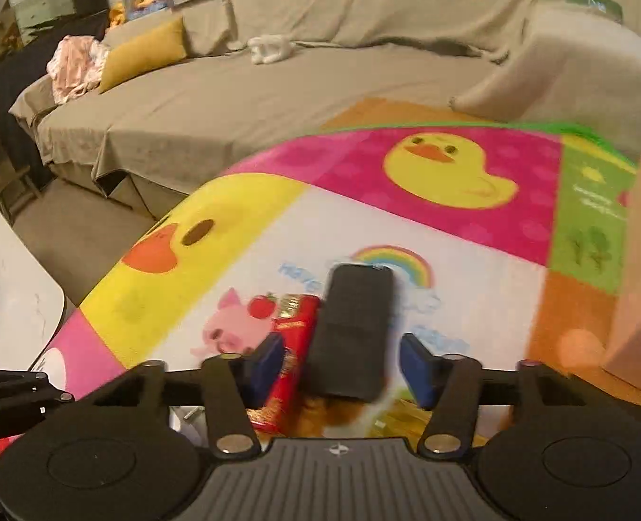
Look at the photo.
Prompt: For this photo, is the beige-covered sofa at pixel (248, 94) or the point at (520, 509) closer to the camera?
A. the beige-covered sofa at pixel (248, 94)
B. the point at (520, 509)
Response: B.

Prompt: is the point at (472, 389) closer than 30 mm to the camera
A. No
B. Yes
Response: A.

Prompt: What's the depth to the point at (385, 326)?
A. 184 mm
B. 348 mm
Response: A.

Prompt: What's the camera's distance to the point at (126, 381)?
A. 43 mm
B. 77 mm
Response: B.

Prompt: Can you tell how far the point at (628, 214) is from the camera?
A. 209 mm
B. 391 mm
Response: A.

